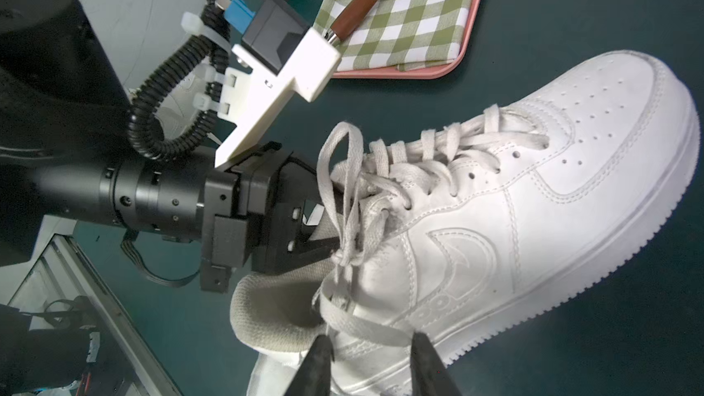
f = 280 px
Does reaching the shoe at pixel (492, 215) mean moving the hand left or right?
right
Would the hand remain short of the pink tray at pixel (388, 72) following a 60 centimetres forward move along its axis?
nope
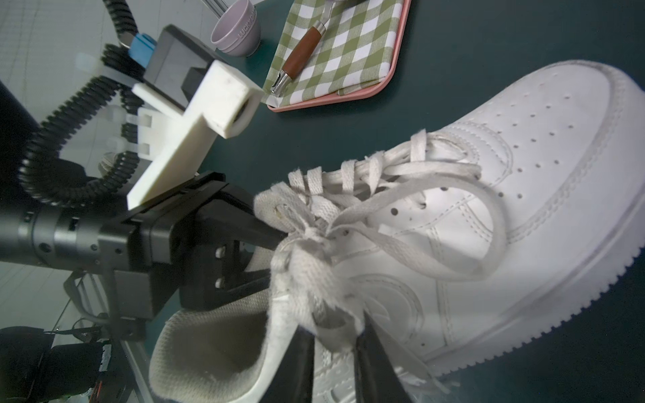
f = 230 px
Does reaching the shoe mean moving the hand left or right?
right
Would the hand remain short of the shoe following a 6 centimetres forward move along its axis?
nope
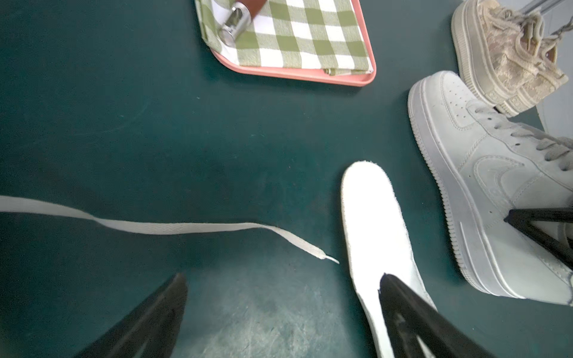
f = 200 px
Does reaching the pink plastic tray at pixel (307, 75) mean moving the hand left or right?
right
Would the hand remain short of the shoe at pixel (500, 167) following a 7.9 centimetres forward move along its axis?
yep
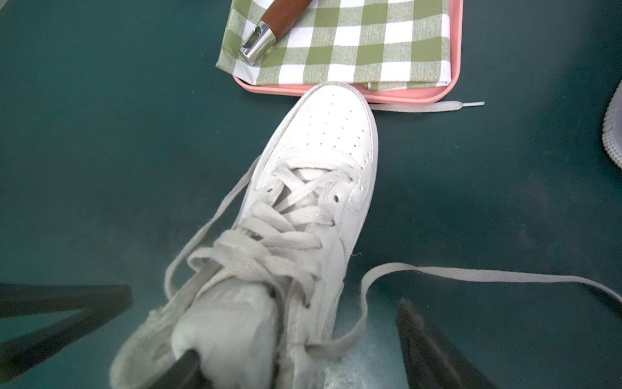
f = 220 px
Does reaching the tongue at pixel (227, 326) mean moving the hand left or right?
left
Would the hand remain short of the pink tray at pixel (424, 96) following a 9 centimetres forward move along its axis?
yep
